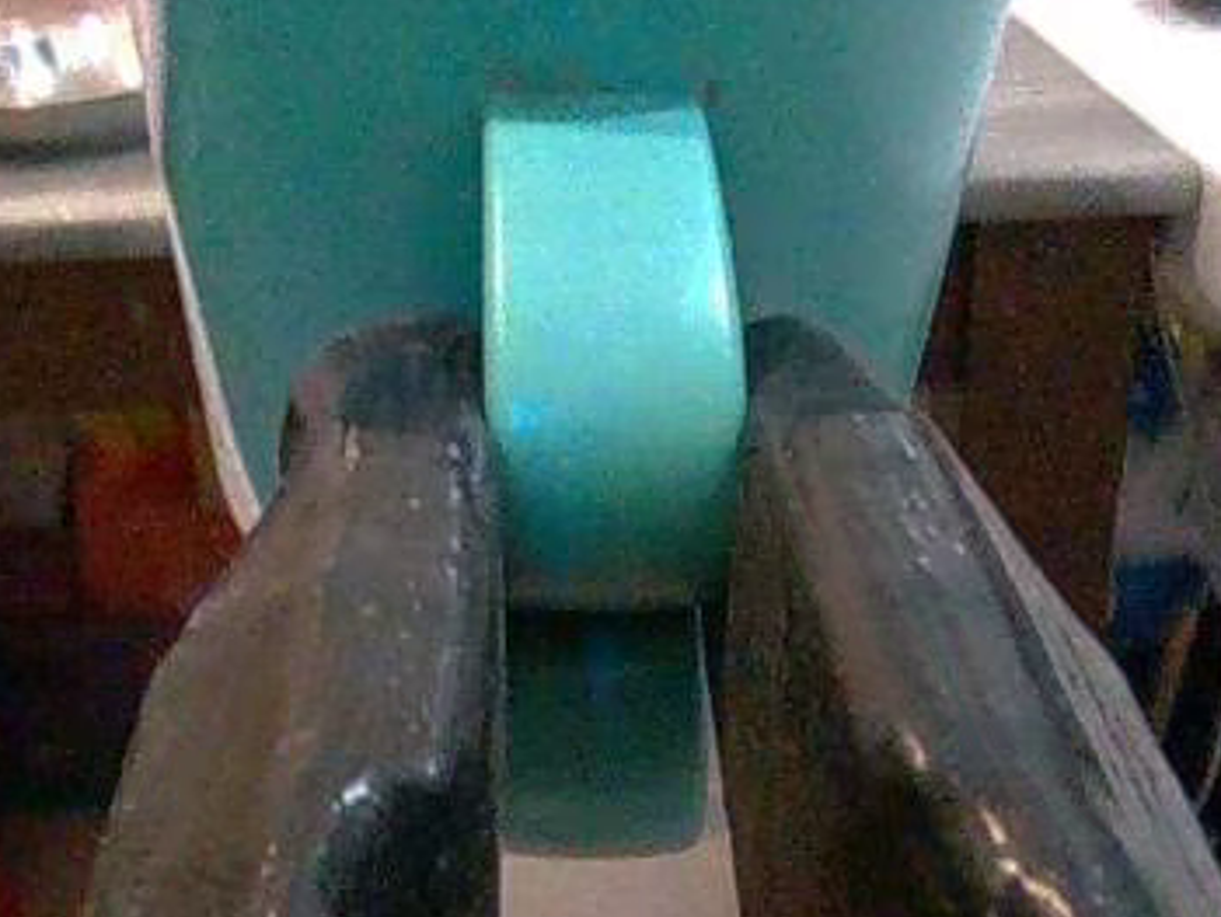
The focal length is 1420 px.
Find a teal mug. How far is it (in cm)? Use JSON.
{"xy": [577, 8], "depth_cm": 8.5}
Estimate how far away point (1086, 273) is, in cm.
51.2
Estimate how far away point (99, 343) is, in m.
0.575
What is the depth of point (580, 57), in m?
0.087
